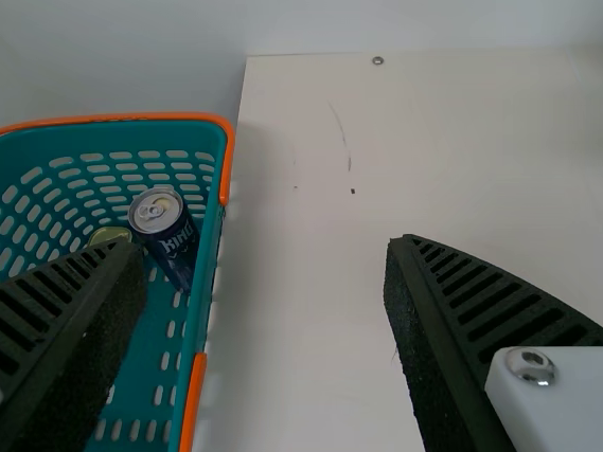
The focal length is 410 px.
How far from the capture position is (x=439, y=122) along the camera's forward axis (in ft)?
1.511

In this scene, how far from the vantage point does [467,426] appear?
0.217ft

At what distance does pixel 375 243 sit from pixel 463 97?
0.224 metres

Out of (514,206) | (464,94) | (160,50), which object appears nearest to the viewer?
(514,206)

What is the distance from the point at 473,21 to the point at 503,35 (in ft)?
0.156

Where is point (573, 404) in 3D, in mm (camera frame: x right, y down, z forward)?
(40, 26, 62)

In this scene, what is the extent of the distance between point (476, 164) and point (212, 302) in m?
0.297

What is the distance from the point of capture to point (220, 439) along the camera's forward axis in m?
0.309

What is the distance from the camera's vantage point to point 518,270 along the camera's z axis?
0.367m

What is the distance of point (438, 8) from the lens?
1.574 ft

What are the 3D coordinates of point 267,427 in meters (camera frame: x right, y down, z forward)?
(-0.025, 0.150, 0.312)

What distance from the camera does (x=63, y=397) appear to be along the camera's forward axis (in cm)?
7.5

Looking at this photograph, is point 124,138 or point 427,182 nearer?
point 427,182

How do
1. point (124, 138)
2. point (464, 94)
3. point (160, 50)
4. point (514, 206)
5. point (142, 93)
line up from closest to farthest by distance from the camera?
point (514, 206) < point (124, 138) < point (464, 94) < point (160, 50) < point (142, 93)

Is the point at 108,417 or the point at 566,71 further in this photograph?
the point at 566,71

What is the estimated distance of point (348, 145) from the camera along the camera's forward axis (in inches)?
17.70

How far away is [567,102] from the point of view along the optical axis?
0.467 m

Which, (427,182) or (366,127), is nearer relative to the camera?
(427,182)

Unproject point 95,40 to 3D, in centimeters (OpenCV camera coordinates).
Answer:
(-26.8, -24.1, 51.9)

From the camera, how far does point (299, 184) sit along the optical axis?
1.397 feet

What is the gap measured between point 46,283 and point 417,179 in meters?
0.377

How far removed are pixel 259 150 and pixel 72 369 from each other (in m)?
0.390

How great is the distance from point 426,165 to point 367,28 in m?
0.201
